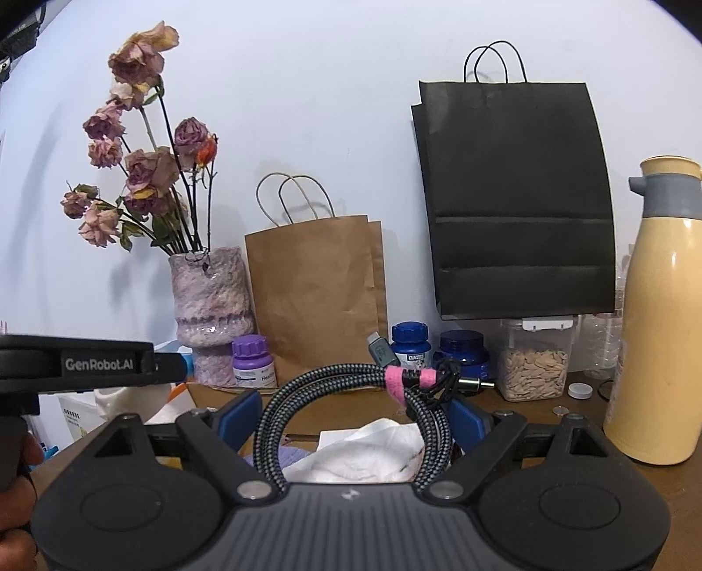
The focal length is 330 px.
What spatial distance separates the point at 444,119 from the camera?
35.1 centimetres

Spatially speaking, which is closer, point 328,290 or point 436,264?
point 436,264

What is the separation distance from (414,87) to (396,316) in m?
0.383

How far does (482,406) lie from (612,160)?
0.479m

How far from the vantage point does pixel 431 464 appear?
114 millimetres

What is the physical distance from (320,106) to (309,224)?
0.223m

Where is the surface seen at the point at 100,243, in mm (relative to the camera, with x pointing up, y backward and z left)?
(110, -370, 375)

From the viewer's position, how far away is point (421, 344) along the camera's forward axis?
463mm

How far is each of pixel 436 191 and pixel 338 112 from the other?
0.243m

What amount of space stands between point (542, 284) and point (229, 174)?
0.532 m

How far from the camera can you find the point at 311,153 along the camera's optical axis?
1.597 ft

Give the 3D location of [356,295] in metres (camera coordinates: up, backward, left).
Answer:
(0.030, -0.450, -0.005)

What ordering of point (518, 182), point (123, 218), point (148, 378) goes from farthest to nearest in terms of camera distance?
point (123, 218) → point (518, 182) → point (148, 378)

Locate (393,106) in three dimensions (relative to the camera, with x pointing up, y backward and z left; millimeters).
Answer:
(339, -443, -67)

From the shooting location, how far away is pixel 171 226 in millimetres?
425

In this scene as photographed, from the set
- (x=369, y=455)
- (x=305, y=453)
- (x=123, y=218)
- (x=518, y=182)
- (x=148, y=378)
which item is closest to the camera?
(x=148, y=378)

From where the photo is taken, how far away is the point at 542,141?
319 millimetres

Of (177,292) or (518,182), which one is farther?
(177,292)

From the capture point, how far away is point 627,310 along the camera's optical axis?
0.816ft

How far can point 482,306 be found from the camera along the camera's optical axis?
375 millimetres

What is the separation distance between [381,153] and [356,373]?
42.7 centimetres

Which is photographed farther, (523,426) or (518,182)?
(518,182)

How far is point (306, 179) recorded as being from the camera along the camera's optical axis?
49.7 cm
